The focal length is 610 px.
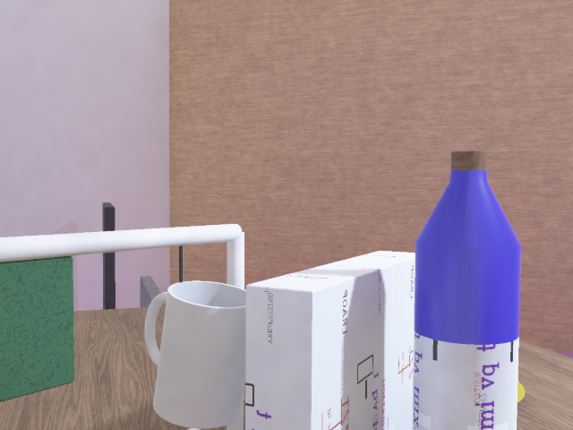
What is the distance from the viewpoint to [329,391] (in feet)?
1.568

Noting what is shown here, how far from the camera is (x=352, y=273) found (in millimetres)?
537

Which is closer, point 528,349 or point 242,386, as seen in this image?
point 242,386

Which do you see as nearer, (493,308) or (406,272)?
(493,308)

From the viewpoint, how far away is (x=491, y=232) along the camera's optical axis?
48.7 centimetres

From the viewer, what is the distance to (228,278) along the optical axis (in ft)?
1.981

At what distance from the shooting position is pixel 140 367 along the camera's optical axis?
0.938 meters

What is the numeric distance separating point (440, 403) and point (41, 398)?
0.550 meters

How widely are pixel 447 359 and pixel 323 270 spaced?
5.22 inches

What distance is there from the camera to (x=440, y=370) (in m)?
0.495

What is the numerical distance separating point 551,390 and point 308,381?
1.769ft

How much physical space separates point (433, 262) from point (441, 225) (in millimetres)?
32

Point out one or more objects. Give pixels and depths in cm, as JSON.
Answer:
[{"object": "mug", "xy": [199, 353], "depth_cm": 50.2}, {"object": "bottle", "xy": [466, 307], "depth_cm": 48.4}, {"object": "box", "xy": [332, 347], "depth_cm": 48.0}, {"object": "sponge", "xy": [21, 322], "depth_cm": 44.4}]

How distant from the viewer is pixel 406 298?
645 mm

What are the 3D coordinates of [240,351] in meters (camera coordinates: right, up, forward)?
(-0.039, -0.116, 0.518)

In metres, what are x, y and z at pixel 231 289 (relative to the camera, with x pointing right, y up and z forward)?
(-0.051, -0.070, 0.569)

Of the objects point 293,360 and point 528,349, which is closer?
point 293,360

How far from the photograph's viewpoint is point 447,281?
0.490m
